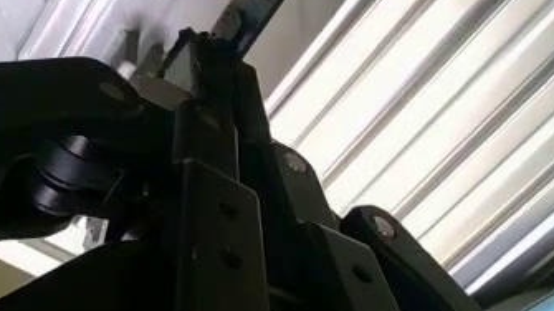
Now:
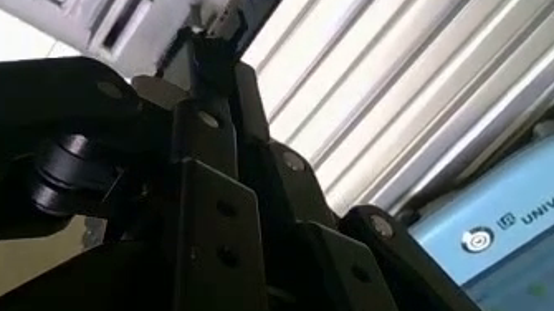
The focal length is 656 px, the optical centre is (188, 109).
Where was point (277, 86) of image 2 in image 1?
hidden
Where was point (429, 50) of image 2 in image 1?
[499, 132]
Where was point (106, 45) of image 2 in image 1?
hidden
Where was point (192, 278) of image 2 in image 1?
on the gripper
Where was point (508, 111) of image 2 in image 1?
out of view
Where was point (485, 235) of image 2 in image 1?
out of view
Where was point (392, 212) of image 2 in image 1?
out of view
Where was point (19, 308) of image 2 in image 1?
on the gripper
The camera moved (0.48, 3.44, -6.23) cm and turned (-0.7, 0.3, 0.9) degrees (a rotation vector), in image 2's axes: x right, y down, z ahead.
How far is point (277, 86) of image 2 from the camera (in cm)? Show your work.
Match in image 1: hidden, so can't triangulate
Depth ~ 34.1 cm
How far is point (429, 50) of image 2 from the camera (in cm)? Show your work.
Match in image 1: (499, 132)
Lens distortion: small
With the camera's turn undone = (499, 132) rotated by (0.7, -0.3, -0.9) degrees = (495, 119)
Parallax in y = 119 - 50 = 69 px
Pixels from centre = 119 - 109 = 10 px
Depth = (focal length * move down - pixels from centre * move ahead) / parallax = (656 * 3.44 - 10 * (-6.23)) / 69 = (2256.64 - (-62.3)) / 69 = 2318.94 / 69 = 33.6 cm
